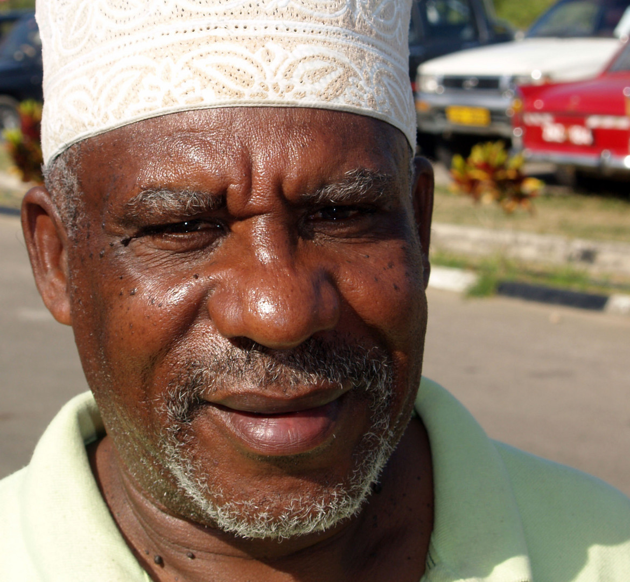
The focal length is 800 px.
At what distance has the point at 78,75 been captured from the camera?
164 cm

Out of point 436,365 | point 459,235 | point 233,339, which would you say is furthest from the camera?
point 459,235

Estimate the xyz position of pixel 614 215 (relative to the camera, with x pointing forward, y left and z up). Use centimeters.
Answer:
(902, -337, 84)

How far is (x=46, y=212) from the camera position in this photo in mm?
1794

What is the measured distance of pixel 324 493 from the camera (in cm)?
151

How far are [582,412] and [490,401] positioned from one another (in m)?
0.53

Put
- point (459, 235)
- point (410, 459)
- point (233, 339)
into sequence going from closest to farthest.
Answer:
point (233, 339) → point (410, 459) → point (459, 235)

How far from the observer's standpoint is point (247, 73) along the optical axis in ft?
4.96

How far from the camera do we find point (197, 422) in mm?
1520

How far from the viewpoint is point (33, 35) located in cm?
1636

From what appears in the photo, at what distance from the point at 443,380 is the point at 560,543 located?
3.36 m

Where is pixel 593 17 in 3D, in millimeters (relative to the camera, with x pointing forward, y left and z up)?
(10922, -3790, 3724)

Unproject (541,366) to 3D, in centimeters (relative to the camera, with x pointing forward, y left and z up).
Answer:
(536, -151, -50)

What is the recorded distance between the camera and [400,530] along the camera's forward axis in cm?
180

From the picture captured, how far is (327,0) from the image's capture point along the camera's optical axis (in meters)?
1.57

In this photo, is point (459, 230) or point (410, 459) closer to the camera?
point (410, 459)

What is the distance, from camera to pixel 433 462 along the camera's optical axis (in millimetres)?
1910

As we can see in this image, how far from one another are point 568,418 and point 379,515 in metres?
3.08

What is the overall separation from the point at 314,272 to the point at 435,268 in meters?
5.81

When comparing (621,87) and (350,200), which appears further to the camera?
(621,87)

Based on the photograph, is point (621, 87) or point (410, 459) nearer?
point (410, 459)

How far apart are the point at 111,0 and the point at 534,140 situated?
325 inches

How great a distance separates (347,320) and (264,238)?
23cm
